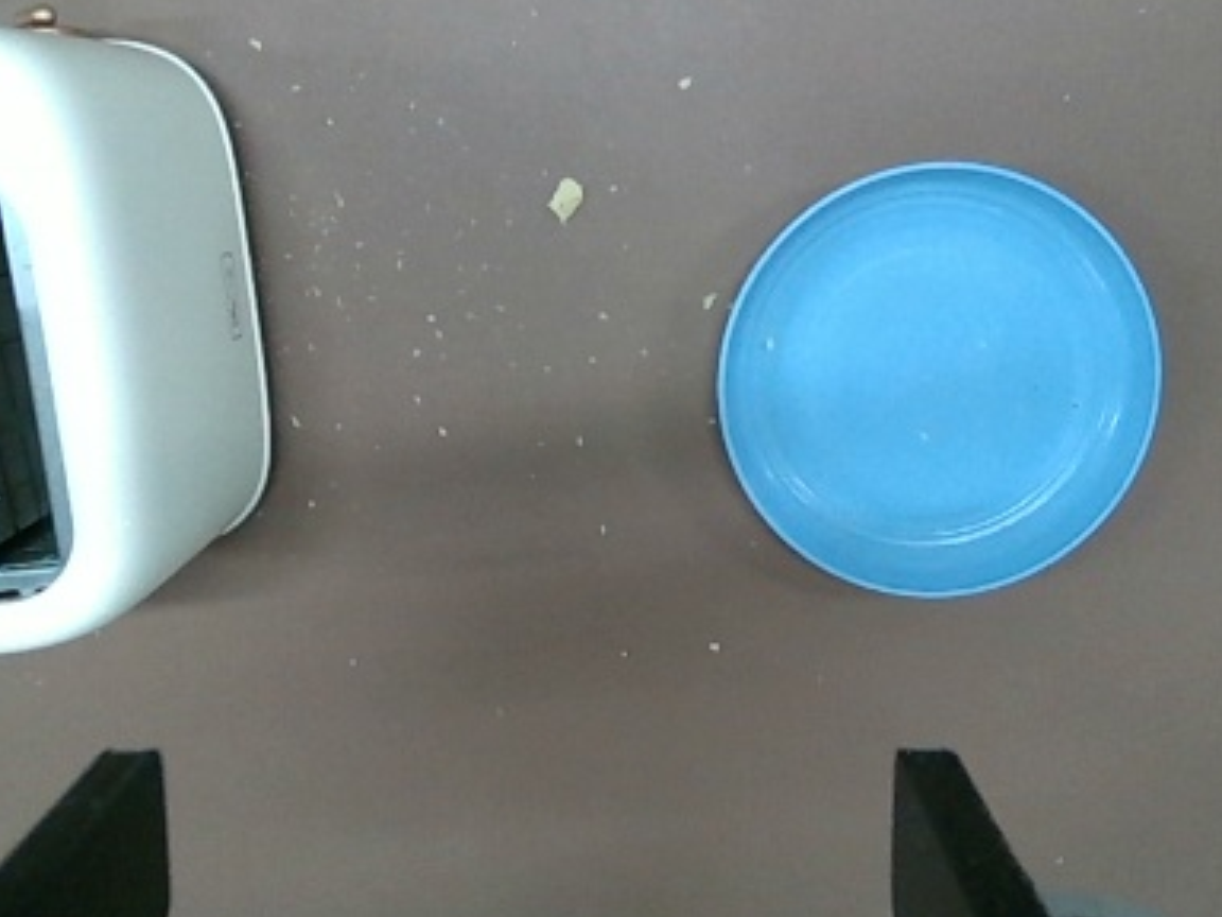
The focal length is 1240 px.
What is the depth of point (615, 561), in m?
0.59
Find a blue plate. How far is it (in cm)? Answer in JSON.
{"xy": [946, 380], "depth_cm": 56.8}
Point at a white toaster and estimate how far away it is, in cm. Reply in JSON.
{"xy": [58, 300], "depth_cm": 41.4}
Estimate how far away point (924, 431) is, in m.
0.57
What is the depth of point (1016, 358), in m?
0.56
